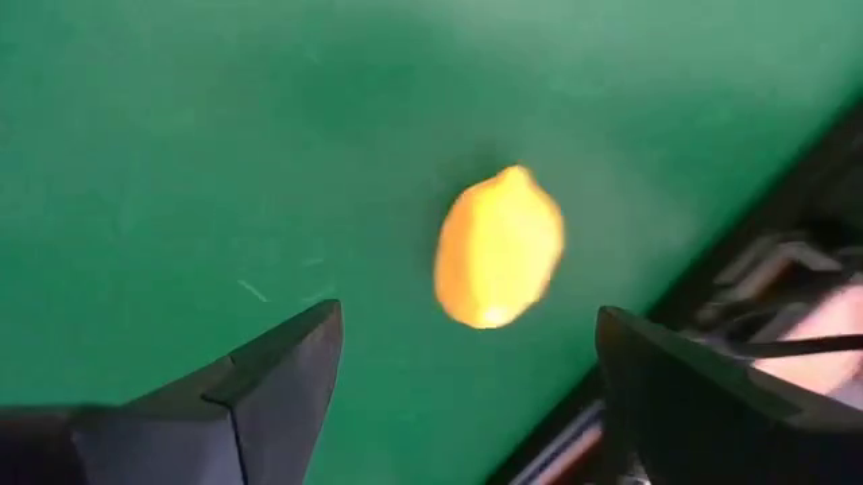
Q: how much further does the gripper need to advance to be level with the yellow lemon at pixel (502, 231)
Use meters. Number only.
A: 0.071
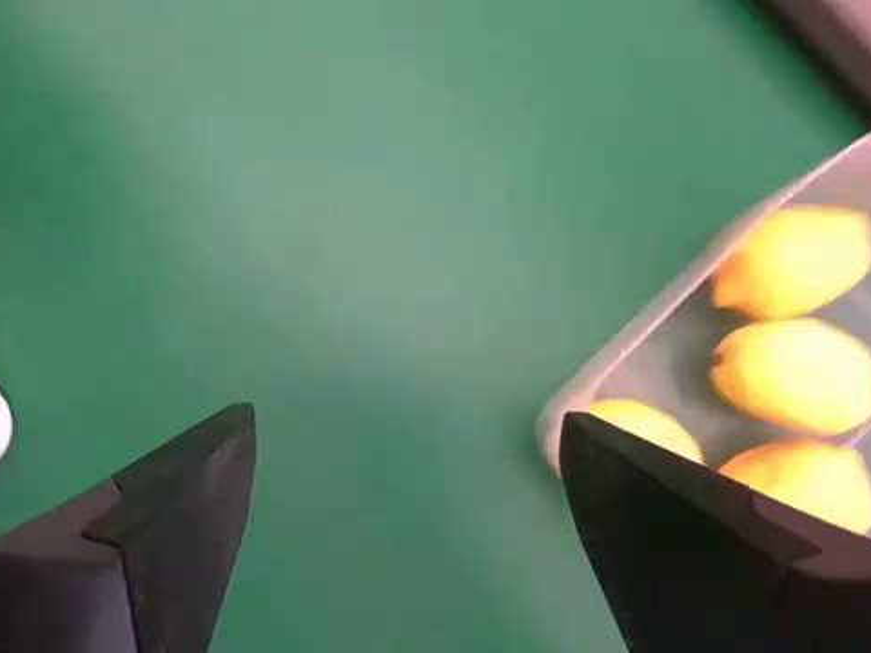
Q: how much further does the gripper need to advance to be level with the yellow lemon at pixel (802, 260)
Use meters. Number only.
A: 0.150
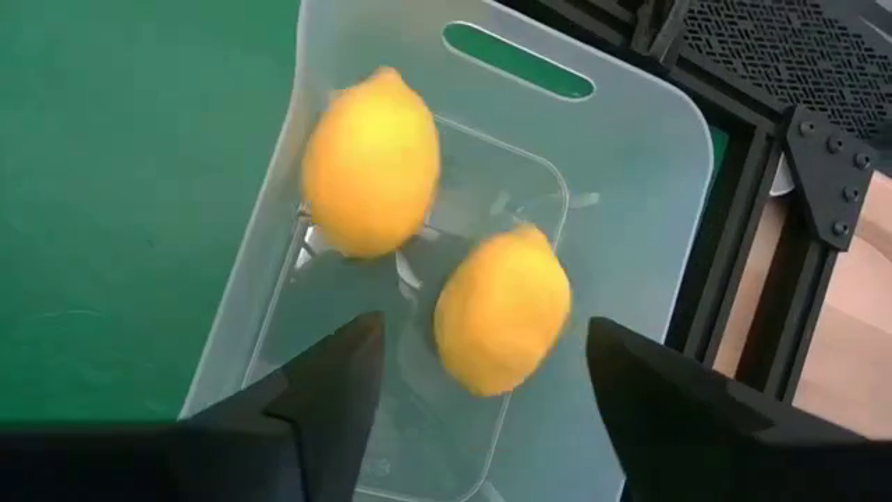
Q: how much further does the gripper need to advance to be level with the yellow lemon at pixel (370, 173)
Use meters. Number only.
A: 0.055
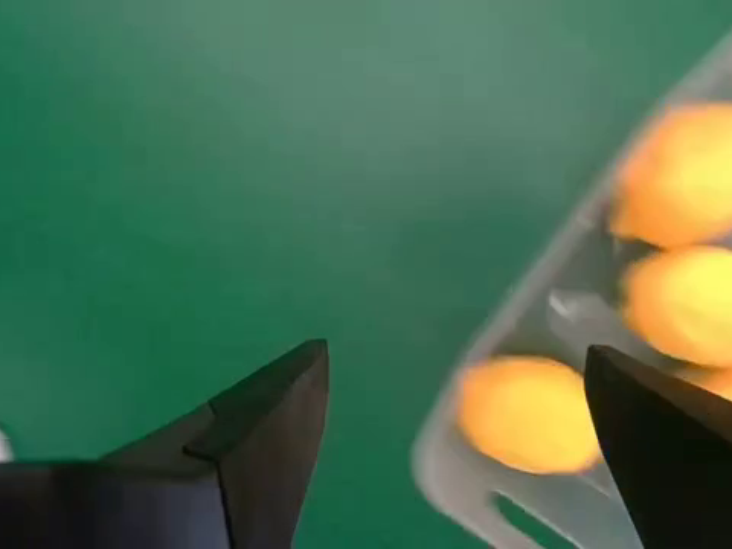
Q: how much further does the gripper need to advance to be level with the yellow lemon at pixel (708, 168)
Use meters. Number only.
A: 0.075
